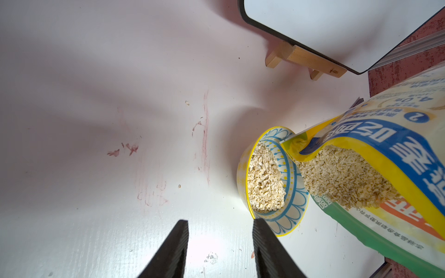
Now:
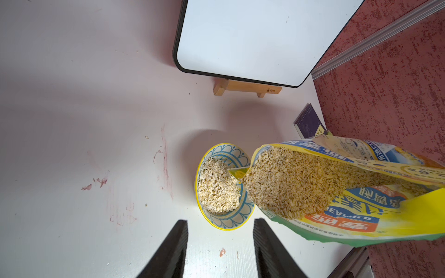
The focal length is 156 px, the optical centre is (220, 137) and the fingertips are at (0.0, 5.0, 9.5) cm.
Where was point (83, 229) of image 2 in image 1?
[106, 204]
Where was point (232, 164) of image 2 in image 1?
[281, 154]
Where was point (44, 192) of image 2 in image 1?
[63, 150]
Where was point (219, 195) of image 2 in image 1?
[266, 190]
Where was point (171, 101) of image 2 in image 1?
[219, 64]
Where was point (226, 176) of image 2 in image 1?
[276, 168]
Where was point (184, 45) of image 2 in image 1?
out of view
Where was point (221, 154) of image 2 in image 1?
[272, 139]
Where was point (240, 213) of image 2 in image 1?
[287, 215]
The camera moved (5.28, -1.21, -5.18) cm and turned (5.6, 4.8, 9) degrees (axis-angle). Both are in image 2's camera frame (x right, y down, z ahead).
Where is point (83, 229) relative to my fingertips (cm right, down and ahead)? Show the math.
Match in image 1: (106, 204)
Lens distortion: small, but non-square pixels can throw off triangulation
Depth ≈ 17.4 cm
Right of the camera ≈ -15.3 cm
Down from the camera ≈ 9.6 cm
Offset = (right, down, depth) - fingertips = (-15.3, 9.6, 17.4) - (0.0, 5.0, 9.5) = (-15.3, 4.6, 7.9) cm
Is that point where the fingertips would close? no
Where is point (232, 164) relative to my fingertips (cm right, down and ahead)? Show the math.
Match in image 1: (281, 154)
Lens distortion: small
Without the rotation = (281, 154) rotated by (-5.6, -4.8, -9) degrees = (270, 160)
Parallax in x = 270 - 232 = 38 px
Pixels from centre = 270 - 220 = 50 px
Depth = (focal length * move right - pixels from centre * move ahead) / parallax = (156 * 5.28 - 50 * (-5.18)) / 38 = (823.68 - (-259)) / 38 = 1082.68 / 38 = 28.5 cm
Right of the camera ≈ 2.1 cm
Down from the camera ≈ 4.5 cm
Offset = (right, down, depth) - fingertips = (2.1, 4.5, 28.5) - (0.0, 5.0, 9.5) = (2.1, -0.5, 19.0) cm
Is that point where the fingertips would close? no
